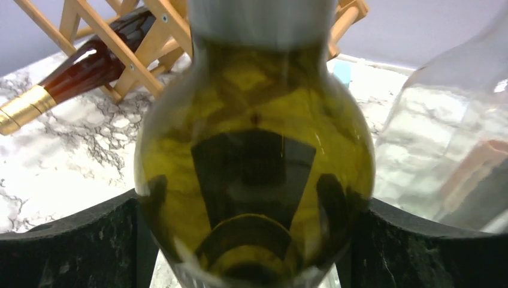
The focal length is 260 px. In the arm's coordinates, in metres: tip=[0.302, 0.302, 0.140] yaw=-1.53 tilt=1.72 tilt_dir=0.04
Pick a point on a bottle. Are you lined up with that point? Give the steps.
Bottle: at (92, 67)
Where the gripper would land, going straight down: (249, 271)
Gap right in the image ≈ -0.208 m
Gap up in the image ≈ 0.222 m
Image right, in the arm's axes = (cos(yaw), sin(yaw)) = (cos(-1.53), sin(-1.53)) = (0.041, -0.999)
Image up, in the arm's axes = (-sin(yaw), cos(yaw)) = (0.999, 0.041)
Move = gap right × image right + gap up × image up = -0.208 × (0.041, -0.999) + 0.222 × (0.999, 0.041) = (0.213, 0.217) m
Goal = tip + move = (0.302, 0.302) + (0.213, 0.217) = (0.515, 0.519) m
Length of the move = √(0.213² + 0.217²) = 0.304 m
Lined up (within 0.02 m)? 0.304 ≥ 0.02, so no
